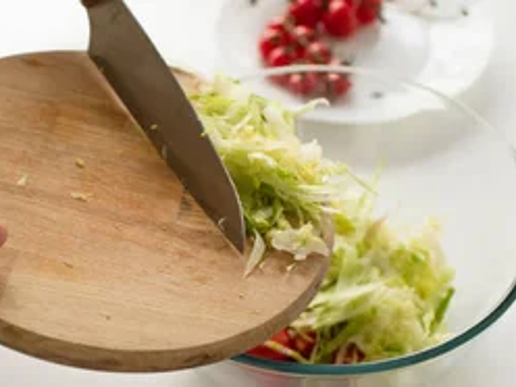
1. What's the distance from my viewpoint to the wooden cutting board @ (73, 223)? Roughly is fine. Spell it out.
one hundred eight centimetres
